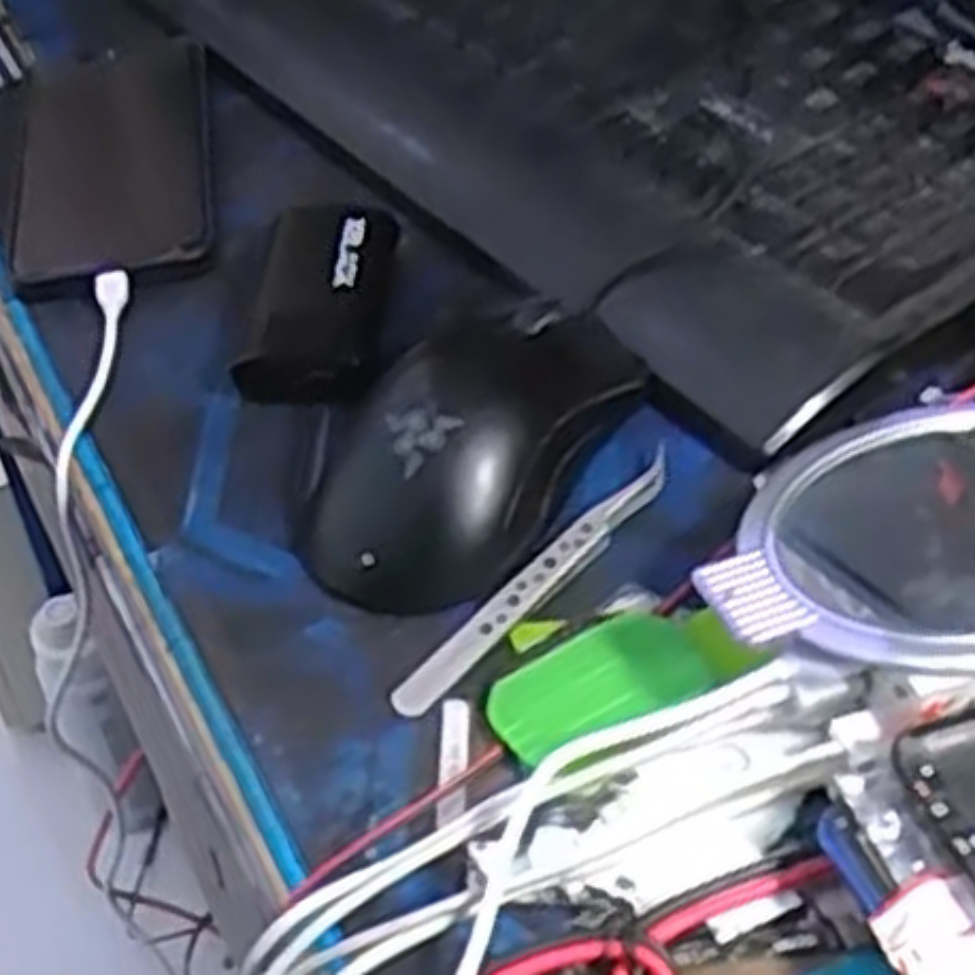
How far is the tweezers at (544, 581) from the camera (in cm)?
41.7
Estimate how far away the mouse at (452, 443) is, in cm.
44.3
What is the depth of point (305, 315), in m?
0.496
